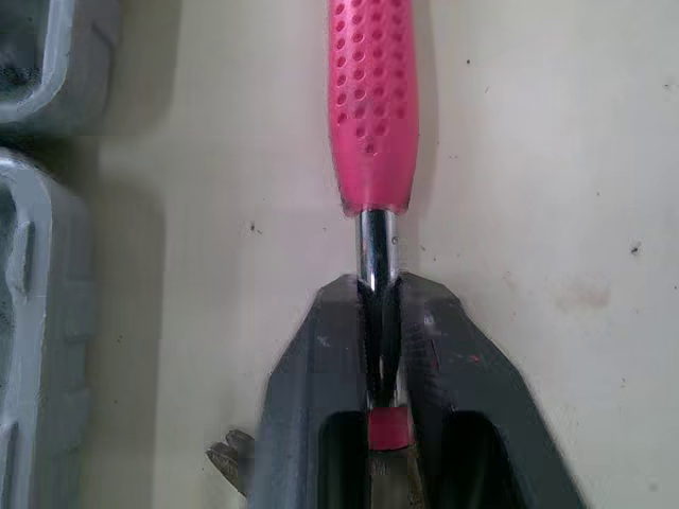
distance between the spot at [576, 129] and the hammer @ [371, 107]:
54 mm
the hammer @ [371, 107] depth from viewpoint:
95 mm
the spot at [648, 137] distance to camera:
105 mm
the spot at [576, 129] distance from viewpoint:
107 mm
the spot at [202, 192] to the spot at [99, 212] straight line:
27 mm
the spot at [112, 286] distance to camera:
102 mm
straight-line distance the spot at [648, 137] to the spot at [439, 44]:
58 mm
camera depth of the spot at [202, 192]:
106 mm
